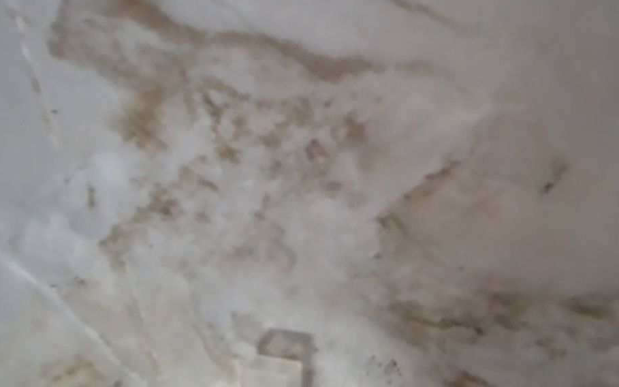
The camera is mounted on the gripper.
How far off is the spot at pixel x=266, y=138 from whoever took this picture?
0.089 metres.
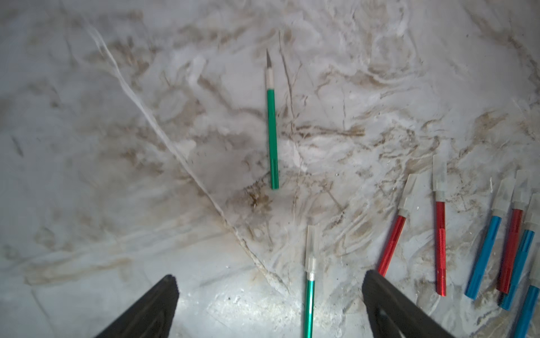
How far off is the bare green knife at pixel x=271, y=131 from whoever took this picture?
0.188 metres.
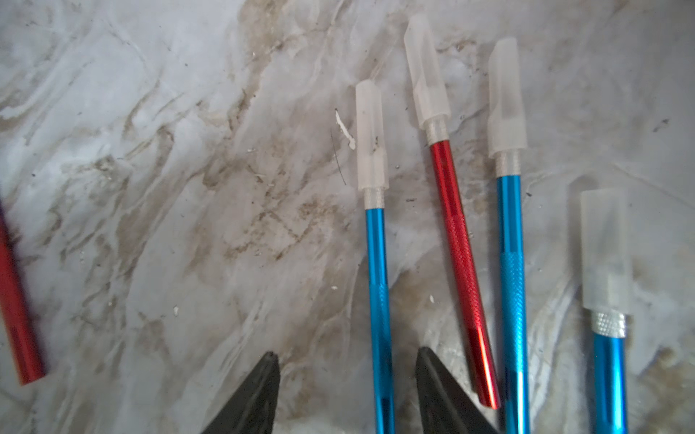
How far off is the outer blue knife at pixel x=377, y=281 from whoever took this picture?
0.097 metres.
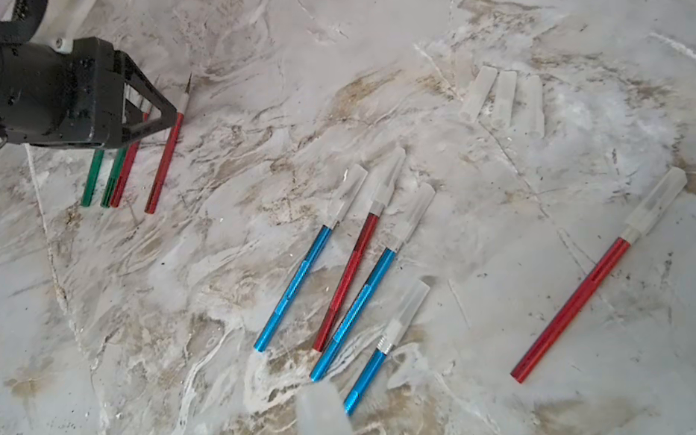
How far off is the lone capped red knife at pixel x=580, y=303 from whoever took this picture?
0.285 metres.
